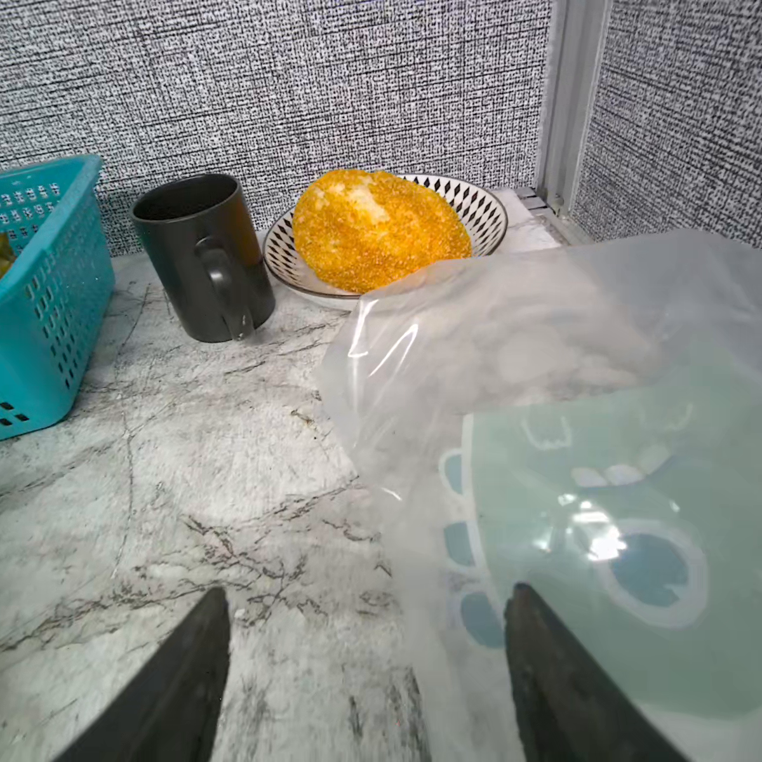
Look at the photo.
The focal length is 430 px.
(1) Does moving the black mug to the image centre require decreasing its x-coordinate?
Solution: no
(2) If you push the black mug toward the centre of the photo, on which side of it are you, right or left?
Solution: left
